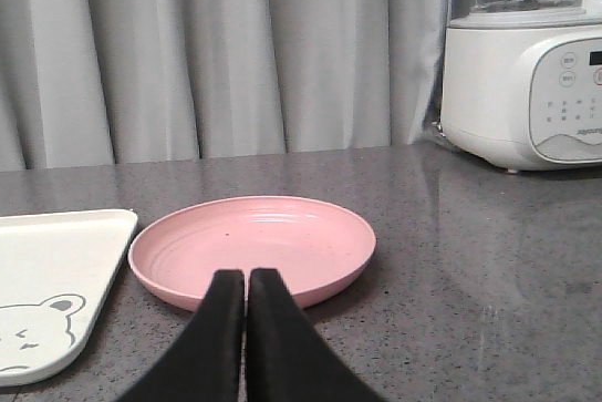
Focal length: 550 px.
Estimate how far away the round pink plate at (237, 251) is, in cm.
43.4
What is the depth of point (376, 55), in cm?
78.6
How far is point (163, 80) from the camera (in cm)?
79.6
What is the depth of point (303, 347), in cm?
8.5
